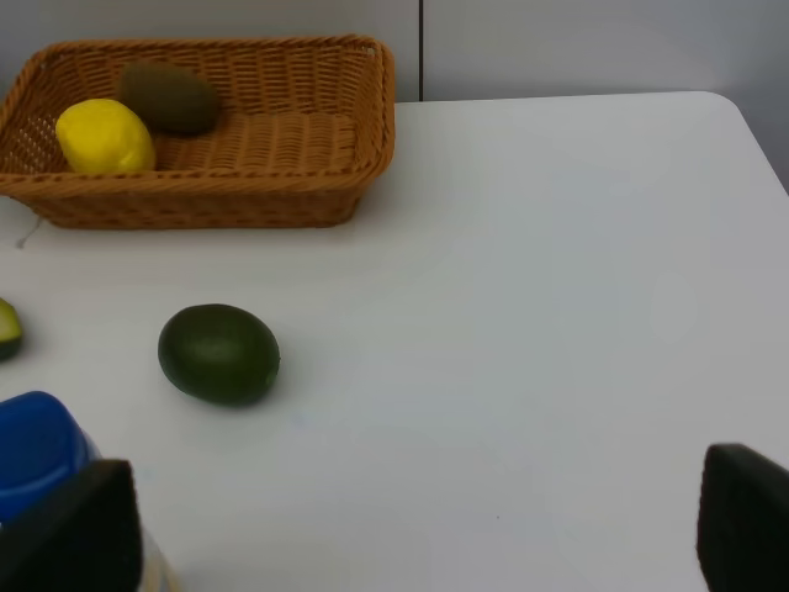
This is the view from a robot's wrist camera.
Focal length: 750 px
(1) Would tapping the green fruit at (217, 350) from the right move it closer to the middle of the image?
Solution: no
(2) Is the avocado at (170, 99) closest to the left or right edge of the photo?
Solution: left
